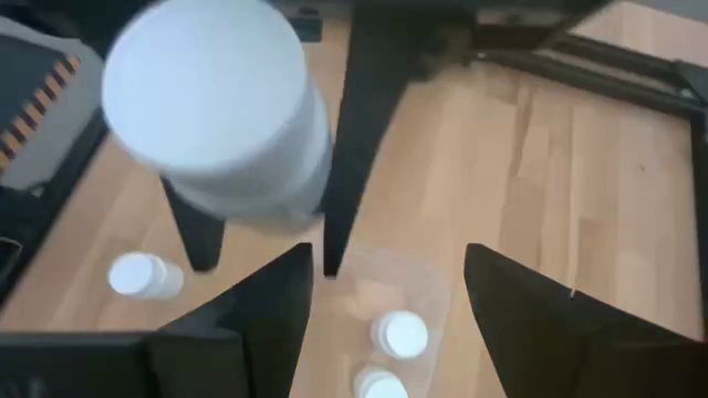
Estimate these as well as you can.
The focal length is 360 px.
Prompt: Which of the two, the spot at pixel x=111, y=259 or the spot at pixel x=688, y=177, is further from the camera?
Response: spot at pixel x=688, y=177

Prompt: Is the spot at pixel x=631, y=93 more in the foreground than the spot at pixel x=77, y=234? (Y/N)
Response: N.

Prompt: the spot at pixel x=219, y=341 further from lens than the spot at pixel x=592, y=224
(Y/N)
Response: N.

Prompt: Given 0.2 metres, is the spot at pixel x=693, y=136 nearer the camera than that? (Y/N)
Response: N.

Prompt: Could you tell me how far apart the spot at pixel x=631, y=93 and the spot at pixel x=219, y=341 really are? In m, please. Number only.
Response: 0.607

